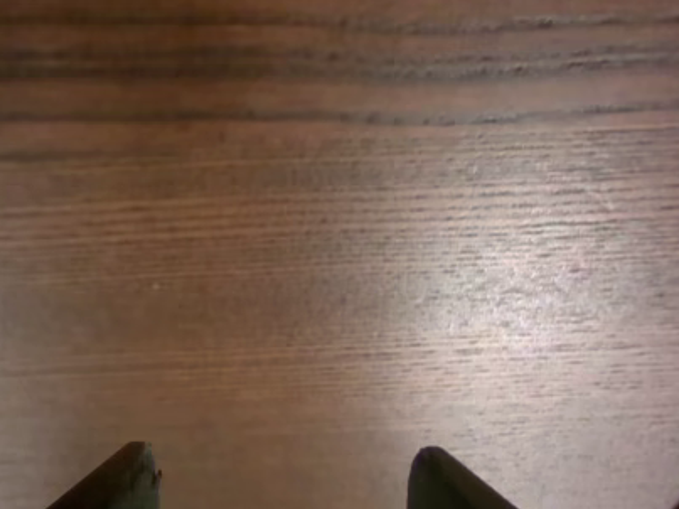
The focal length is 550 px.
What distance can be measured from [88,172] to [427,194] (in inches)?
3.35

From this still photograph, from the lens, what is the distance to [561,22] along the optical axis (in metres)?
0.13

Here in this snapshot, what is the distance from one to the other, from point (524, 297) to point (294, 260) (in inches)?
2.70

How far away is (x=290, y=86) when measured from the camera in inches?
4.94

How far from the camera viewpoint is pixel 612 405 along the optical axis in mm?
192

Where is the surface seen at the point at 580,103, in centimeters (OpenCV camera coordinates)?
(5.7, -3.6, 13.7)

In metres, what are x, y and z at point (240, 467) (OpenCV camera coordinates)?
(-0.035, 0.075, 0.188)

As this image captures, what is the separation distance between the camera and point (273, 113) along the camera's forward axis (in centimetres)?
12.8

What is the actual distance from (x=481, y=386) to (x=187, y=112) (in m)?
0.12

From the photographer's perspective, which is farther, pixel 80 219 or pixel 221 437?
pixel 221 437

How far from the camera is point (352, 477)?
197mm

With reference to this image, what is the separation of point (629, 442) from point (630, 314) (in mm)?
60

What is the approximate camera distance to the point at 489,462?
0.20 metres

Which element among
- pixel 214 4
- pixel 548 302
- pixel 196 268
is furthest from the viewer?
pixel 548 302

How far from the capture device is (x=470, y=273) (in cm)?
15.8

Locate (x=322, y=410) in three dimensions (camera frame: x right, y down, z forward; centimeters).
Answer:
(-0.6, 5.1, 17.8)

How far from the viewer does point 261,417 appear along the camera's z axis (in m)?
0.18

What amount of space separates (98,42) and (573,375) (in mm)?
167

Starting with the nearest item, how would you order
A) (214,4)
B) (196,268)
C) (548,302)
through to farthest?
1. (214,4)
2. (196,268)
3. (548,302)

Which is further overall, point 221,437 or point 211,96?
point 221,437

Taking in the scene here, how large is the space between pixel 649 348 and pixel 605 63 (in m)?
0.09

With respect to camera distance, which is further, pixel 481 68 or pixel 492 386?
pixel 492 386

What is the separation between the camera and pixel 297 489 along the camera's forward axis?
19.7 cm
